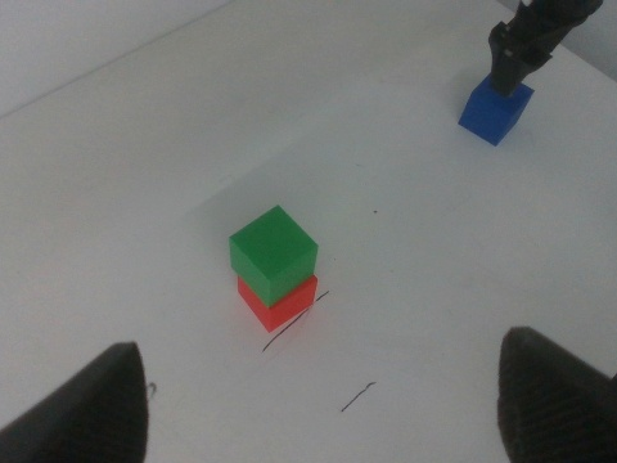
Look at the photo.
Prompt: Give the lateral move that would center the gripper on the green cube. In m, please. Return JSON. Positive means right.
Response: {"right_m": -0.028}

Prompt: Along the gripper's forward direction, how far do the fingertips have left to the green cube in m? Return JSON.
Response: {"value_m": 0.291}

